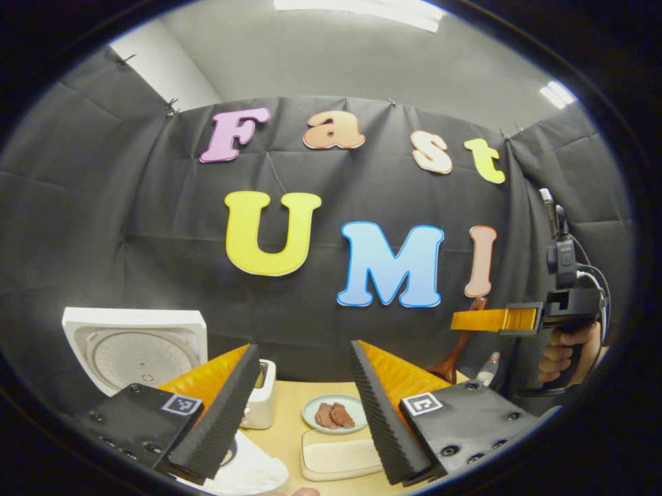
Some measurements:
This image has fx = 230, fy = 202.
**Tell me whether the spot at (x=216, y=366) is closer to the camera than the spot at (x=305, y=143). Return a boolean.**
true

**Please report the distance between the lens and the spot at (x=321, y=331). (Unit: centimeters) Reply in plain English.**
I'd say 73.3 cm.

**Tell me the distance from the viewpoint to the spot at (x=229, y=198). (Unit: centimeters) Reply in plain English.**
Looks like 74.8 cm.

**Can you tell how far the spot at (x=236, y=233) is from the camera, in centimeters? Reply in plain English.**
Its depth is about 73.8 cm.

